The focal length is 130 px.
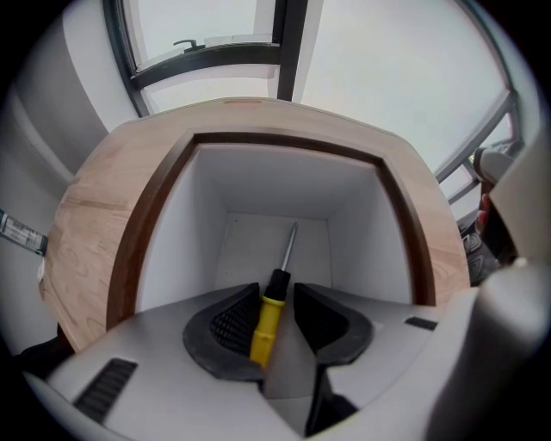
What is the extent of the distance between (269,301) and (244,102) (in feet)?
1.547

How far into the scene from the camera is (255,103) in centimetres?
30.2

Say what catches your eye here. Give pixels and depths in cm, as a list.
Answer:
- screwdriver (269, 317): 9.3 cm

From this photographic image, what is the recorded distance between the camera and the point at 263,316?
0.308ft

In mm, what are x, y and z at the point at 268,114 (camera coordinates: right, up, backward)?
(-17, 263, -269)

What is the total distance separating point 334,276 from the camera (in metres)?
0.107

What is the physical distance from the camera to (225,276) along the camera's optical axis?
10.5 cm

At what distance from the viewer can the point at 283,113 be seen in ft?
0.912

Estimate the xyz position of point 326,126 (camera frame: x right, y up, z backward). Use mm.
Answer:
(127, 232, -268)

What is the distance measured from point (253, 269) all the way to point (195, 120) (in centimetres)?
36.9

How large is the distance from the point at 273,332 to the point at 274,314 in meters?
0.015

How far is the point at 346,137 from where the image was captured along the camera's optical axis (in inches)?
10.03

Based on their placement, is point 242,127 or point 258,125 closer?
point 242,127

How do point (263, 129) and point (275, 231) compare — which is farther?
point (275, 231)

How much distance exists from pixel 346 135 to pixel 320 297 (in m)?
0.348

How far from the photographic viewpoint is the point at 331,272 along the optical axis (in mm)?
112

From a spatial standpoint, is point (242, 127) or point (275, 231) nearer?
point (242, 127)

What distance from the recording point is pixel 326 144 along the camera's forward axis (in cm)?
6.5
